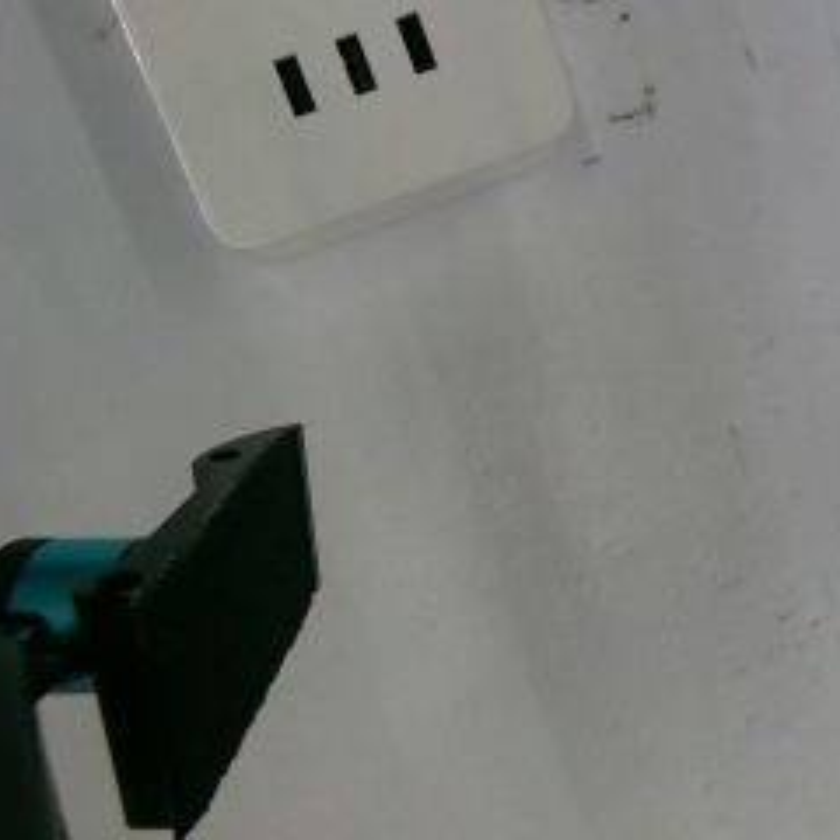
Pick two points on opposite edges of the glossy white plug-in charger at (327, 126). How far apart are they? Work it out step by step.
Physical size ≈ 8.5 cm
Opposite edges: (169, 126), (568, 126)
Apparent size = 568 - 169 = 399 px
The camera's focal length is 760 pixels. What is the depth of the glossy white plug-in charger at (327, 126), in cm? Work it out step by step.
Distance from the camera = focal length * physical size / apparent size = 760 * 8.5 / 399 = 16.2 cm
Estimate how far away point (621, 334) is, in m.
0.21
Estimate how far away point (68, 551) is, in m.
0.07
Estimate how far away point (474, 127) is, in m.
0.17
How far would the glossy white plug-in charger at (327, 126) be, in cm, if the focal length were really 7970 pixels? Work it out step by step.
Distance from the camera = focal length * physical size / apparent size = 7970 * 8.5 / 399 = 169.8 cm
